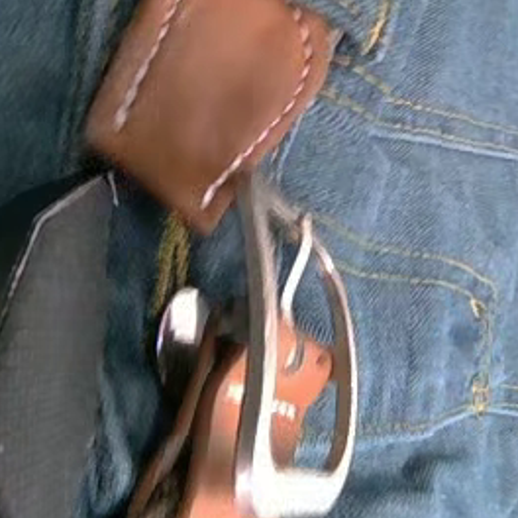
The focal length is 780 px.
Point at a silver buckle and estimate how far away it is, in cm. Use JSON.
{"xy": [269, 491], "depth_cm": 8.7}
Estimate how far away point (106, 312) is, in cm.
9.8
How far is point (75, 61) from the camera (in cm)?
9.7
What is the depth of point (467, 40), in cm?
18.6
